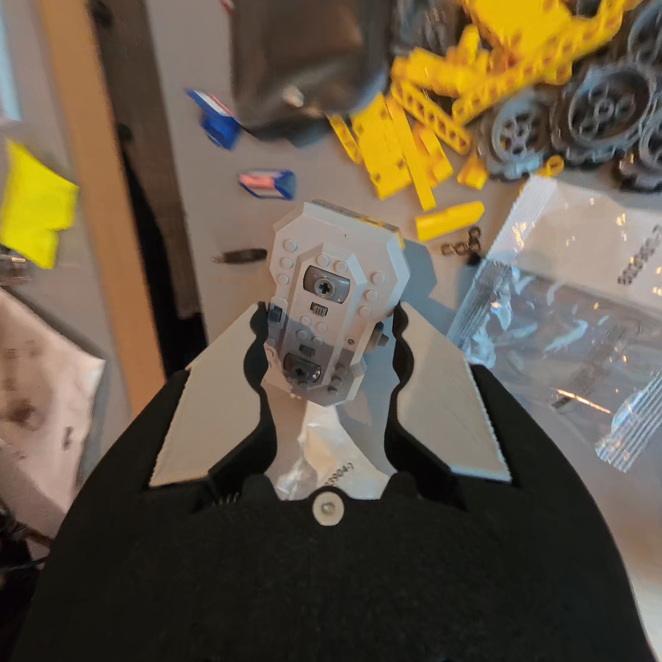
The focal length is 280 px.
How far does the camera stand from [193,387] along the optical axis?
8.3 centimetres

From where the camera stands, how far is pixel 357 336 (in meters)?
0.130

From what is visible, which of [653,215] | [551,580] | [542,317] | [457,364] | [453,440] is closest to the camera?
[551,580]

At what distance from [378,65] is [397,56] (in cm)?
1.2

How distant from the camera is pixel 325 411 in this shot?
21.6 centimetres

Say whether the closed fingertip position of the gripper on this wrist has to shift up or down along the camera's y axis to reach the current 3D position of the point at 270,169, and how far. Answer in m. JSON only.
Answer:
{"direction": "up", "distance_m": 0.113}

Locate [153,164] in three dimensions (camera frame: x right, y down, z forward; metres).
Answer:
(-0.708, -0.663, 1.106)

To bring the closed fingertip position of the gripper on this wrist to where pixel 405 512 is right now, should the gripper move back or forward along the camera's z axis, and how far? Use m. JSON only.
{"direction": "back", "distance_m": 0.102}

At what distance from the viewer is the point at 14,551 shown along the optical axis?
0.374 metres

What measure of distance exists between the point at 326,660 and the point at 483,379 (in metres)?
0.076

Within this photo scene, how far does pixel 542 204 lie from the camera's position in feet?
0.498

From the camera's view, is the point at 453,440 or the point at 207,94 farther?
the point at 207,94

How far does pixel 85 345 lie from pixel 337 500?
25.2 cm

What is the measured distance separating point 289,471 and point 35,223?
0.897 feet

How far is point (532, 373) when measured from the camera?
171 millimetres

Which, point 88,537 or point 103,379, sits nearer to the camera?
point 88,537

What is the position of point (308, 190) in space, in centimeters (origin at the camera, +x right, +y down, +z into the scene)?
(-1.7, -10.6, 21.0)

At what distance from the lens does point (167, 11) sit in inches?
8.69

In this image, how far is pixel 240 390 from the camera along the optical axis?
82mm

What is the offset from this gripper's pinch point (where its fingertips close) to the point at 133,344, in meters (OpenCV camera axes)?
(-0.151, 0.024, 0.061)

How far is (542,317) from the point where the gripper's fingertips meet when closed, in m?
0.130

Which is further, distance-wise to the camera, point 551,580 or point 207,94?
point 207,94

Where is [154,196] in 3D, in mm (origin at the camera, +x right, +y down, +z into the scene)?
(-708, -543, 1117)

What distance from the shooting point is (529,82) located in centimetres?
14.2

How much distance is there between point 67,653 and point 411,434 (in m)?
0.066

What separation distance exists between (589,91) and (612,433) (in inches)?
6.70

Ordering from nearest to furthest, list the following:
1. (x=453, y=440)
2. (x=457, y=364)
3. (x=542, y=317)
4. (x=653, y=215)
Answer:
(x=453, y=440), (x=457, y=364), (x=653, y=215), (x=542, y=317)
